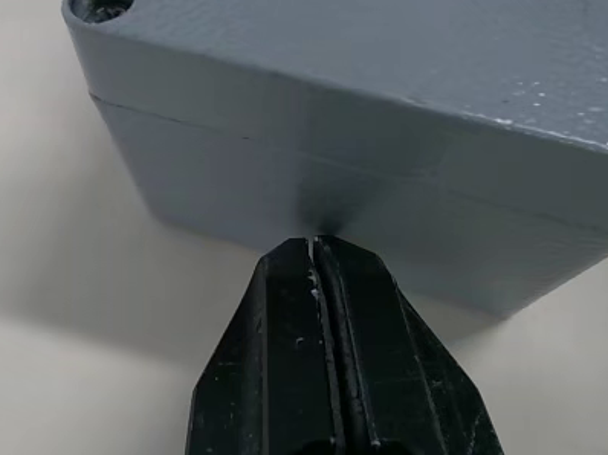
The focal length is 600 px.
Question: From the camera, how far is the point at (210, 376) in metres?
Answer: 0.065

Question: Let me know the depth of the point at (445, 232). Measure in metres.
Answer: 0.091

Question: How far from the camera would you say the point at (442, 185) is in metres?
Answer: 0.082

Question: what depth is the point at (504, 92) at
Measure in metres.
Answer: 0.070

Question: Give me the range from the camera to the point at (376, 368). Measure in metres.
Answer: 0.064

Question: what depth is the point at (347, 303) at
Measure in metres.
Answer: 0.071

Question: How far is the point at (477, 57) from where the picture was taken in metres?
Answer: 0.071

